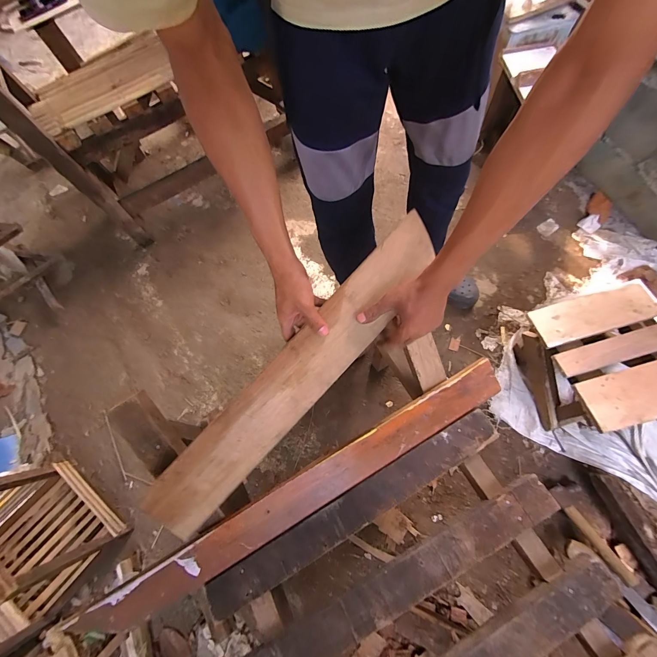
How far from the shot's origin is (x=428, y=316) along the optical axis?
0.450 metres

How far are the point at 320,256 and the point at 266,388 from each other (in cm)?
84.5

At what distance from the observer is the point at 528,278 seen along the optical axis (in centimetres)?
109.8

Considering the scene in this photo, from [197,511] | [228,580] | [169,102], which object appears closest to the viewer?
[197,511]

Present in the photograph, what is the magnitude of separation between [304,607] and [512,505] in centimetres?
62.6

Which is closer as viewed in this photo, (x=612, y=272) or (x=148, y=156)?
(x=612, y=272)

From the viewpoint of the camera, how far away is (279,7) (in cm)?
38.4

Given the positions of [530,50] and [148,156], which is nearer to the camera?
[530,50]

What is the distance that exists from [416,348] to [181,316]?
92.2 centimetres

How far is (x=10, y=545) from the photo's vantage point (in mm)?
827

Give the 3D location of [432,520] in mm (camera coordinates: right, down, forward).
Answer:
(291, 535, 850)

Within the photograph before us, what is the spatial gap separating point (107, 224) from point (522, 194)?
5.276ft

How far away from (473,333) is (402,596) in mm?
781

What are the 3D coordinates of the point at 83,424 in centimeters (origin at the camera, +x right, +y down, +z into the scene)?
(-80.1, 31.2, 99.6)

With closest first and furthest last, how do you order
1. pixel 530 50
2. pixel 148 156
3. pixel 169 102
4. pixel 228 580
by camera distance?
pixel 228 580, pixel 169 102, pixel 530 50, pixel 148 156

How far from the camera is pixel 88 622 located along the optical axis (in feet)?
1.663

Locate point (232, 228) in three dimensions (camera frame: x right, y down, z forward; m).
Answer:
(-0.402, -0.420, 1.283)

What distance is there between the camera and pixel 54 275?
121.8 centimetres

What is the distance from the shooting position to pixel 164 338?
1134mm

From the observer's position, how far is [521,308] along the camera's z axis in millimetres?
1048

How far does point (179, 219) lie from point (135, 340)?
1.881 feet

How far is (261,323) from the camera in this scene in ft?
3.699

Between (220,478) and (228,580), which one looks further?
(228,580)
